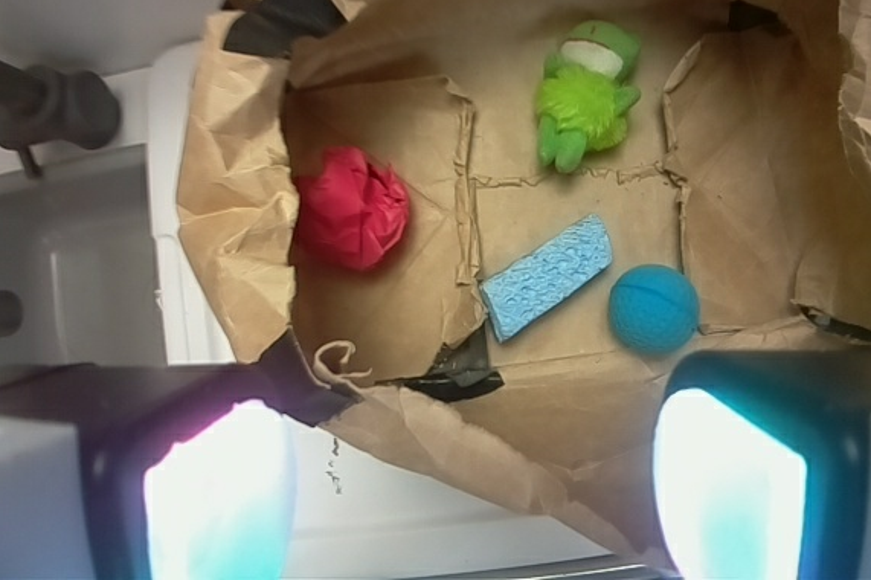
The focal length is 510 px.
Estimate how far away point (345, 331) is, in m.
0.252
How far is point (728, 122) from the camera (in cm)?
25.4
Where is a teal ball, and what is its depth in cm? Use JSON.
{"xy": [653, 309], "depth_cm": 22.0}
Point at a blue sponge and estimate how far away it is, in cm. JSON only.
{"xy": [548, 278], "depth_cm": 23.5}
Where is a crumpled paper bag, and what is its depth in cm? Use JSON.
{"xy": [253, 151], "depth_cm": 16.2}
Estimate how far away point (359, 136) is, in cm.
26.1
